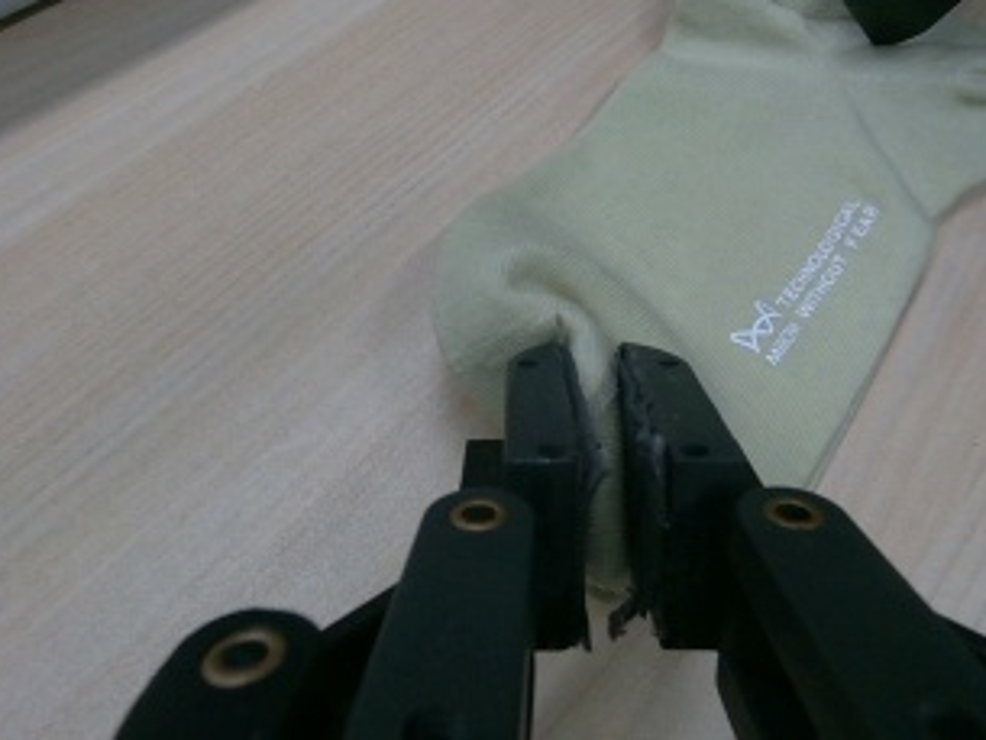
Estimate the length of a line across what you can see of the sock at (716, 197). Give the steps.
Actual size ≈ 8.1 cm
Opposite edges: (596, 114), (893, 321)
Apparent size = √((893 - 596)² + (321 - 114)²) = 362 px
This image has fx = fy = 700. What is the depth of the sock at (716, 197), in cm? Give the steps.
Depth = focal length × actual size / apparent size = 700 × 8.1 / 362 = 15.7 cm
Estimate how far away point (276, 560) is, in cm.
11.5
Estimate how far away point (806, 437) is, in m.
0.13
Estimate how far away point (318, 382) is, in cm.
13.0
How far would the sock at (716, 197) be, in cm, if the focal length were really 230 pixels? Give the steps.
Depth = focal length × actual size / apparent size = 230 × 8.1 / 362 = 5.1 cm
